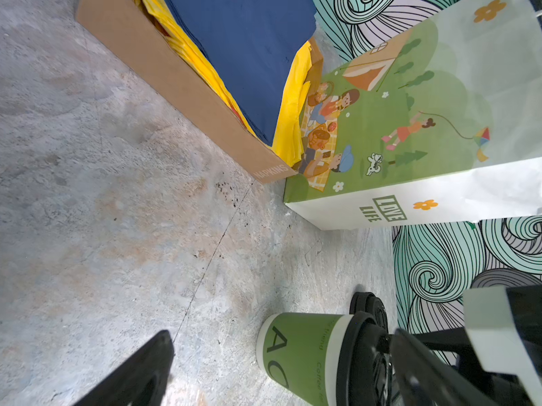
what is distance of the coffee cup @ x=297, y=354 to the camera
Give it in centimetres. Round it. 21 centimetres.
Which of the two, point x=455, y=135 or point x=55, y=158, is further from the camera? Point x=455, y=135.
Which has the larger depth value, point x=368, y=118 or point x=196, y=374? Point x=368, y=118.
